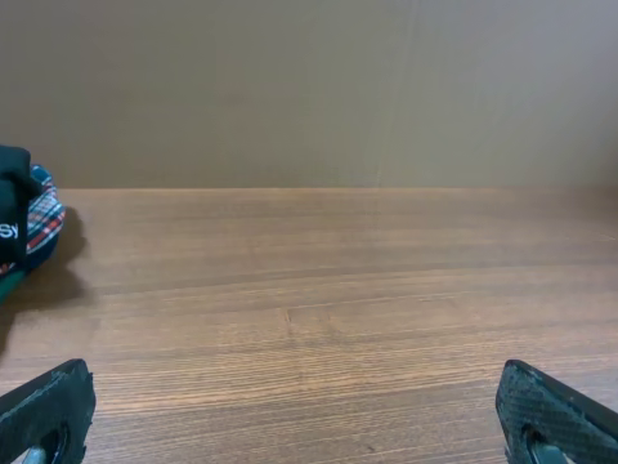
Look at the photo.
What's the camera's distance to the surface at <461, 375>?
About 33.2 centimeters.

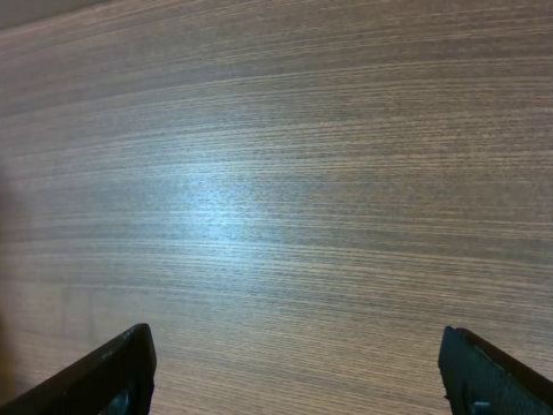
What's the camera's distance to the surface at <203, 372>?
About 30.8 centimeters.

